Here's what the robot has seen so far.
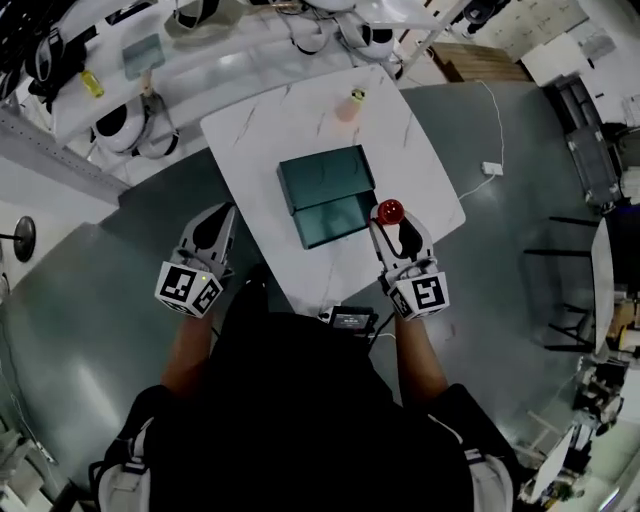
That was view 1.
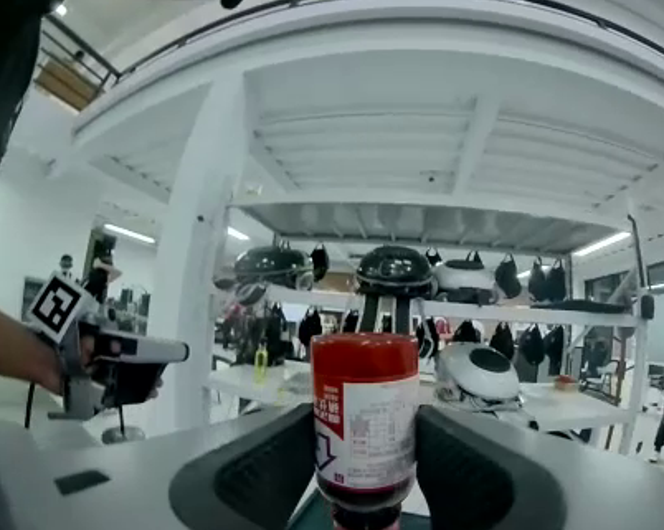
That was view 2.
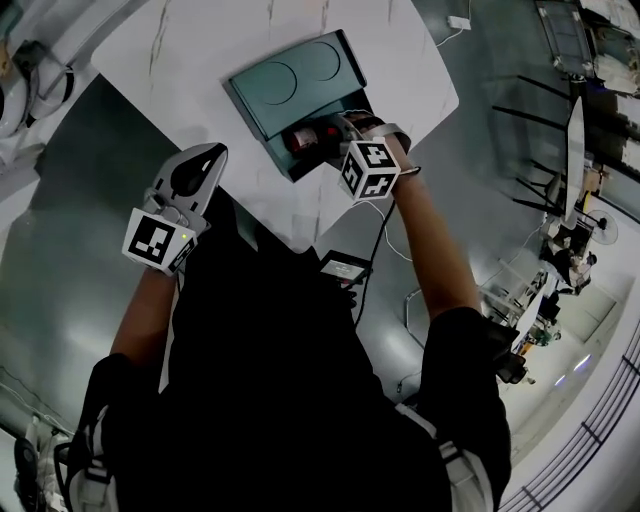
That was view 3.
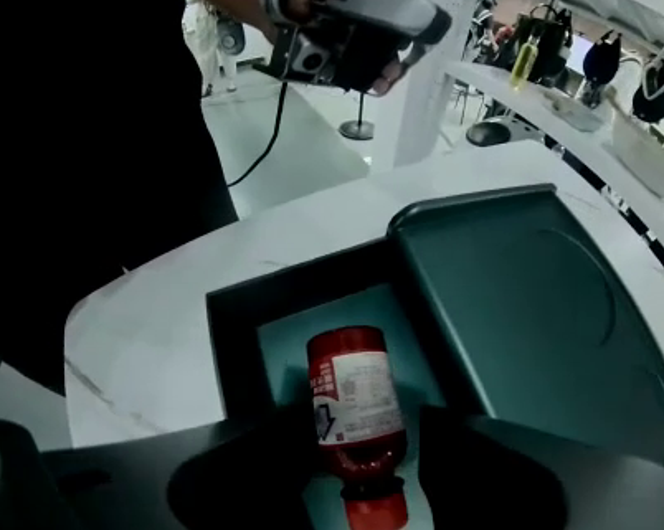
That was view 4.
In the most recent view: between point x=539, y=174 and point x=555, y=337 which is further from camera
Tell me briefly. Point x=539, y=174 is more distant.
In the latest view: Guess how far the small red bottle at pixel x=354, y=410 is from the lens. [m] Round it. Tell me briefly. It's roughly 0.1 m from the lens.
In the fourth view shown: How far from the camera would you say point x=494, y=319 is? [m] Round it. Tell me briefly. The depth is 0.1 m.
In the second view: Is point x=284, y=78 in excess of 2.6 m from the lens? No
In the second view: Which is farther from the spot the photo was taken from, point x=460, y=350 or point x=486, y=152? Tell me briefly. point x=486, y=152
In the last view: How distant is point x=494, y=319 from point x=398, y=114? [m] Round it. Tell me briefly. They're about 1.1 m apart.
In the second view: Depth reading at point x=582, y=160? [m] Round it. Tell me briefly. Roughly 1.5 m.
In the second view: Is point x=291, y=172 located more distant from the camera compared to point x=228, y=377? Yes
